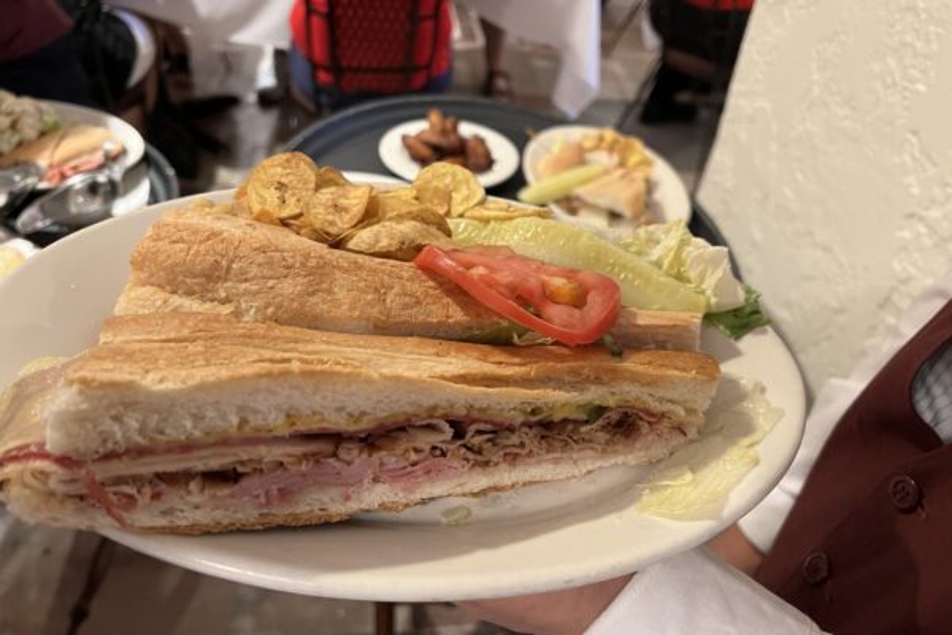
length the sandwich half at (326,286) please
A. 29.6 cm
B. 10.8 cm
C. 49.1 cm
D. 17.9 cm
D. 17.9 cm
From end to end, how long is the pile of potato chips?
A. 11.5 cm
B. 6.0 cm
A. 11.5 cm
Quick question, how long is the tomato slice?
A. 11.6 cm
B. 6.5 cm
B. 6.5 cm
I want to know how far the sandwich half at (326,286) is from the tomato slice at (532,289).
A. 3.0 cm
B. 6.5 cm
B. 6.5 cm
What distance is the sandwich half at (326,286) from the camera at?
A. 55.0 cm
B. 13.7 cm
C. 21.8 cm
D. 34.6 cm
D. 34.6 cm
